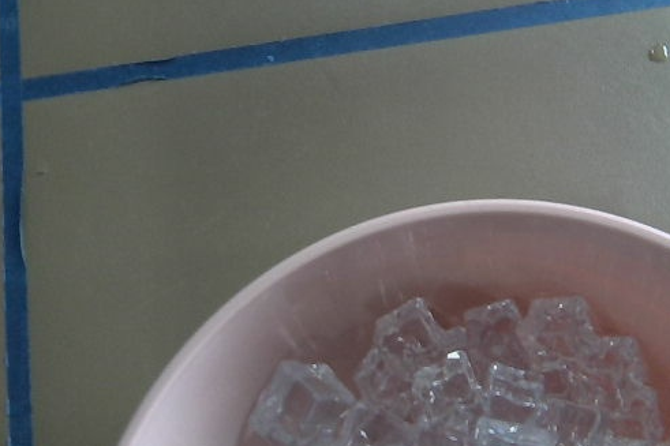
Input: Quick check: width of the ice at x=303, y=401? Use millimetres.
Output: The ice at x=303, y=401: about 26 mm.
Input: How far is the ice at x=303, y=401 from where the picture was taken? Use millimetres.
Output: About 209 mm from the camera.
